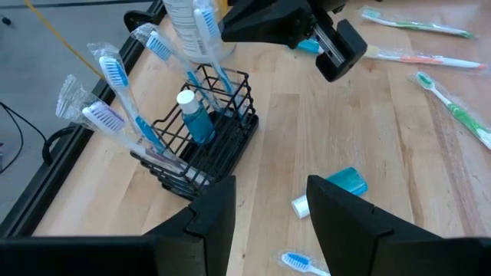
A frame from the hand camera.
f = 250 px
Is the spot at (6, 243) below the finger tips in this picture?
Yes.
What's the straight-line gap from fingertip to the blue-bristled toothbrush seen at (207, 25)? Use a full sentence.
The distance from the fingertips to the blue-bristled toothbrush seen at (207, 25) is 17.9 centimeters.
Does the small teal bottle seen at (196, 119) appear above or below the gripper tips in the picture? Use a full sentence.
In the picture, the small teal bottle seen at (196, 119) is above the gripper tips.
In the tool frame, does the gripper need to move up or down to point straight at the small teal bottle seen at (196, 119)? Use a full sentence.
For pointing at the small teal bottle seen at (196, 119), the required vertical shift in the end effector's frame is down.
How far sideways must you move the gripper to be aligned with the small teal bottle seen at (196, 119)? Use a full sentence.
The side offset from the fingertips to the small teal bottle seen at (196, 119) works out to 7.7 centimeters to the left.
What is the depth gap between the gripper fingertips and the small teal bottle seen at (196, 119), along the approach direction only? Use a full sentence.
The forward distance from the fingertips along the approach axis to the small teal bottle seen at (196, 119) is 21.5 centimeters.
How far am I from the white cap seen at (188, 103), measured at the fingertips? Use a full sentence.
Measured from the fingertips, the white cap seen at (188, 103) is 21.3 centimeters away.
